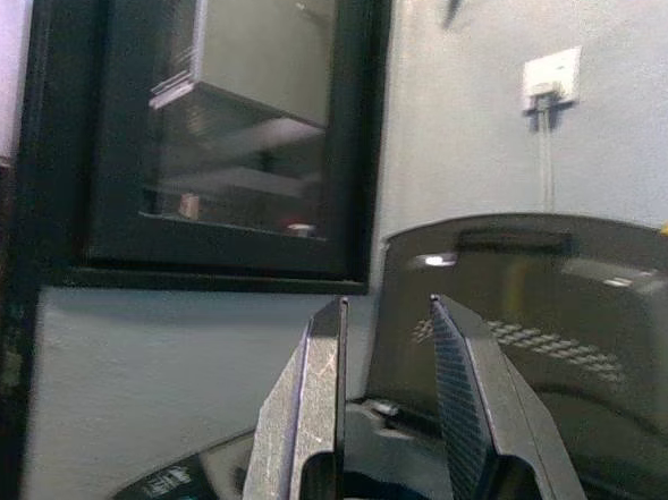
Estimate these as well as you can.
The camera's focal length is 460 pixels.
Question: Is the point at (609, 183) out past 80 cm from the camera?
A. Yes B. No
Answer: B

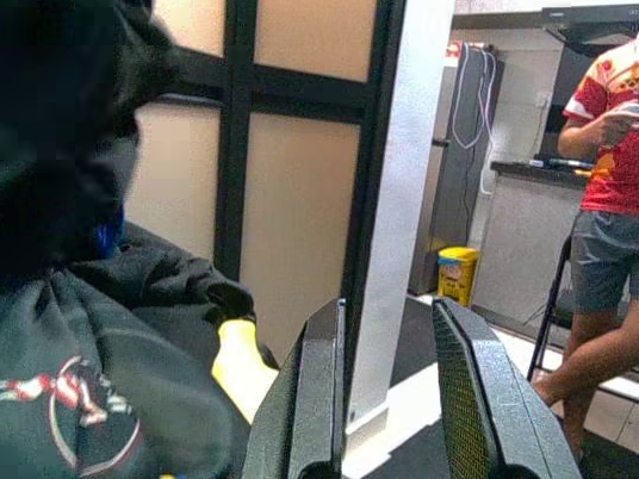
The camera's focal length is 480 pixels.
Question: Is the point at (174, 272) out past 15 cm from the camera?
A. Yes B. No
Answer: A

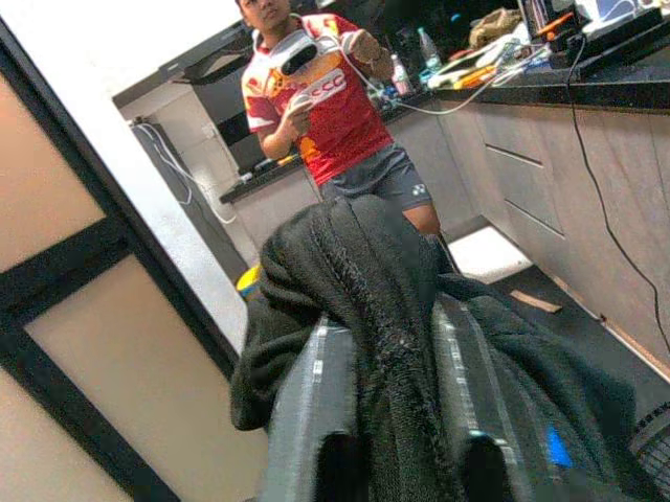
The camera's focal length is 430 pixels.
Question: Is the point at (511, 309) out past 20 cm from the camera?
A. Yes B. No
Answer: B

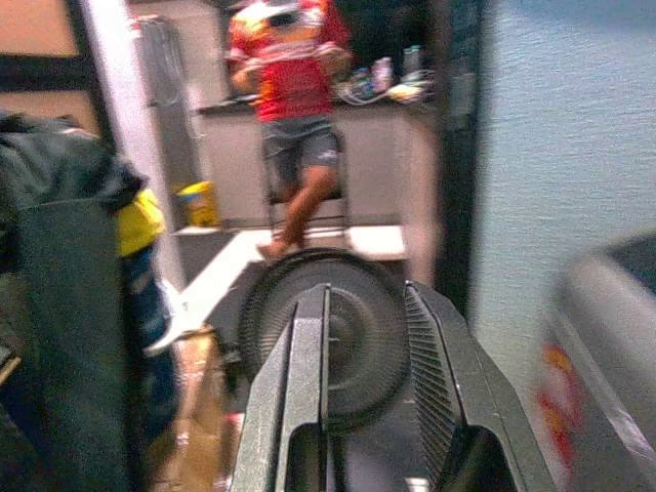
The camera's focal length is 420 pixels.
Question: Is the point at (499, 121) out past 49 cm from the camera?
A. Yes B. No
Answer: B

